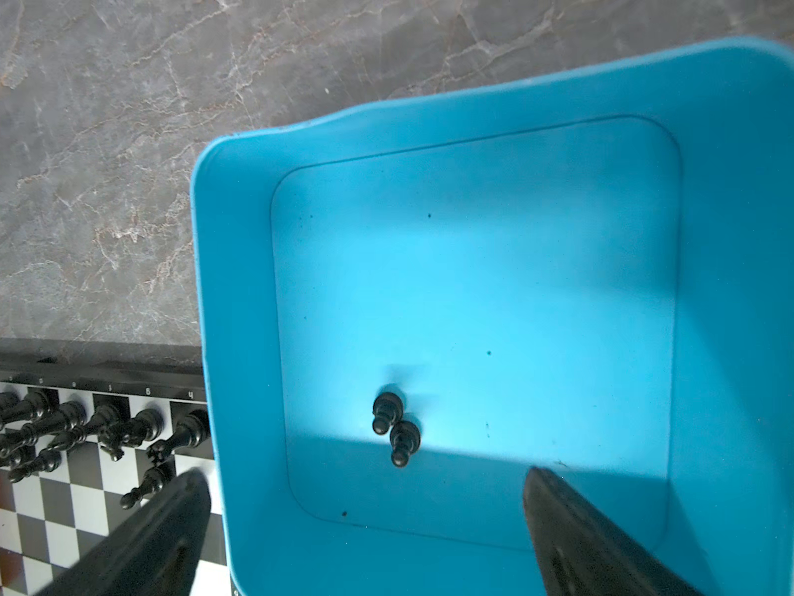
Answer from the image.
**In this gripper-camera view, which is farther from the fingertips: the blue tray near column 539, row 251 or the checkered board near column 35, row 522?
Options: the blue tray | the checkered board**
the checkered board

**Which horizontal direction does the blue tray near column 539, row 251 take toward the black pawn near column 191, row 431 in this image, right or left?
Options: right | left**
left

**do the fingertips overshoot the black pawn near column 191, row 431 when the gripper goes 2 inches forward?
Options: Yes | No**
No

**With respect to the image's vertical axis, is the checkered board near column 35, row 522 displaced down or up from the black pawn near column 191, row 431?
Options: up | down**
down

